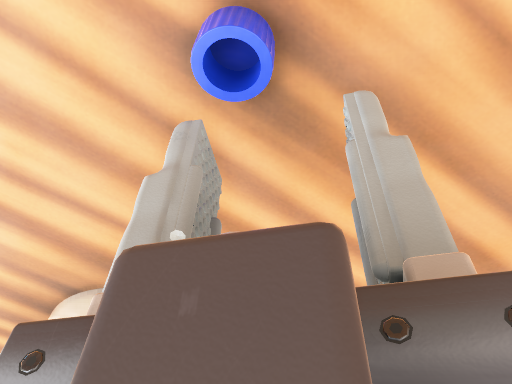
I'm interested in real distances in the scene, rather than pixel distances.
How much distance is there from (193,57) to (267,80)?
26 mm

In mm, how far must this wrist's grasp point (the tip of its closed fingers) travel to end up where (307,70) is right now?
32

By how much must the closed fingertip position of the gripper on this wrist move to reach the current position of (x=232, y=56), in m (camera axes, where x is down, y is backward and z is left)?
(-0.032, -0.007, 0.017)

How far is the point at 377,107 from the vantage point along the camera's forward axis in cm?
13.3

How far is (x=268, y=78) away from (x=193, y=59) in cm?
2.6

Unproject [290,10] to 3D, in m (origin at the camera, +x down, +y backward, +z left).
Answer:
(-0.063, -0.153, -0.012)

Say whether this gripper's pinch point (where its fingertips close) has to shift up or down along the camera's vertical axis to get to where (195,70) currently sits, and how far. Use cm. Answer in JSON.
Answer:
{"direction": "up", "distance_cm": 2.3}

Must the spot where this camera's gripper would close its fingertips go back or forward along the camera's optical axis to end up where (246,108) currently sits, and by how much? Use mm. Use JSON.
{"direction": "forward", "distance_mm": 25}

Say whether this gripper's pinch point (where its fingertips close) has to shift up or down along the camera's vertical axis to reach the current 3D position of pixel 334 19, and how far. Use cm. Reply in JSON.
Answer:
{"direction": "up", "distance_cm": 4.2}

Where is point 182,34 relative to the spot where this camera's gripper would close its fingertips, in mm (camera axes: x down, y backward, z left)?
(-40, -5, 35)

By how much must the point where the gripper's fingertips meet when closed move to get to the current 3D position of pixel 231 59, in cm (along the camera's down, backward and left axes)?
(-3.1, -0.8, 1.7)

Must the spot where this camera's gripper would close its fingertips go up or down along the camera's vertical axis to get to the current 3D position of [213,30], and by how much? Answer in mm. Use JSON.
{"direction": "up", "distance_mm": 34}

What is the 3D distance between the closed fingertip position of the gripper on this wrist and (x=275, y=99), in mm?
28

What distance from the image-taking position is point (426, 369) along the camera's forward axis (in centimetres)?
6.1

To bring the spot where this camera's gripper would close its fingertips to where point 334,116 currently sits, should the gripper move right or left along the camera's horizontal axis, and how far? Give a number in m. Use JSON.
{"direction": "right", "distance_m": 0.025}

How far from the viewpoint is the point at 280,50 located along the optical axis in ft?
0.537

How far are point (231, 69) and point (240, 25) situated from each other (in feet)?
0.093

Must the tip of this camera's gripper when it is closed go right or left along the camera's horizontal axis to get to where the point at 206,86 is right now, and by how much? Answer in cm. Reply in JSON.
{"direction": "left", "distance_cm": 2.5}

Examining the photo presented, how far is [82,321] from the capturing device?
80 millimetres

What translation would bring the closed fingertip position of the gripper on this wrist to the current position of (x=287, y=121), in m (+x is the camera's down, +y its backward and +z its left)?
(-0.011, -0.028, -0.005)
